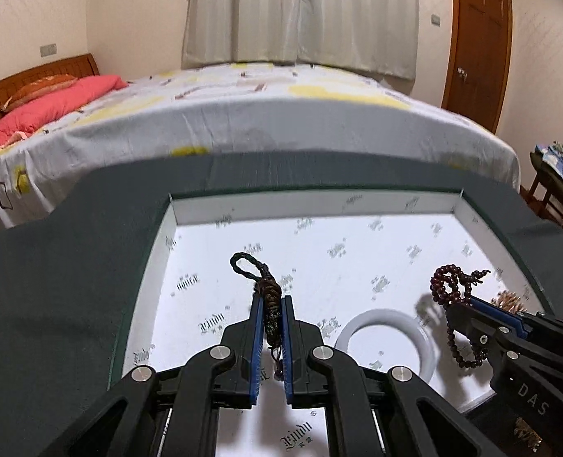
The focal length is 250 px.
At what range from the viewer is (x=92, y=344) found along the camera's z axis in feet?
0.430

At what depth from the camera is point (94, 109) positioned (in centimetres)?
62.4

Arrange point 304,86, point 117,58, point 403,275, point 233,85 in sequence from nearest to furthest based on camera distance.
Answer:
point 403,275
point 304,86
point 233,85
point 117,58

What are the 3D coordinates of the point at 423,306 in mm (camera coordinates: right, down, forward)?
(112, 59, 168)

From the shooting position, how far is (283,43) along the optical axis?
136.5 centimetres

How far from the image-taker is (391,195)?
0.805 feet

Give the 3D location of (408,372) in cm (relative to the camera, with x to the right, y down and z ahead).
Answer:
(4.0, 4.4, 6.2)

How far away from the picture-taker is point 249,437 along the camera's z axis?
3.94 inches

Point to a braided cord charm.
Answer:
(271,309)

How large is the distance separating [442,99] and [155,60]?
7.643 feet

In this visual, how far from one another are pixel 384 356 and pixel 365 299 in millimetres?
47

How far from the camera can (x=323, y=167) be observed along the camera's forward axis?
0.378 meters

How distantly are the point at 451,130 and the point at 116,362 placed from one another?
627mm

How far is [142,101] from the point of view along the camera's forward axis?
52.8cm

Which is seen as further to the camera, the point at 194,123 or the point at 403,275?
the point at 194,123

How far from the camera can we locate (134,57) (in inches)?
53.79

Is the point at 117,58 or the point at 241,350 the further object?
the point at 117,58

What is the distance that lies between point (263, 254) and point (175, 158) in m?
0.305
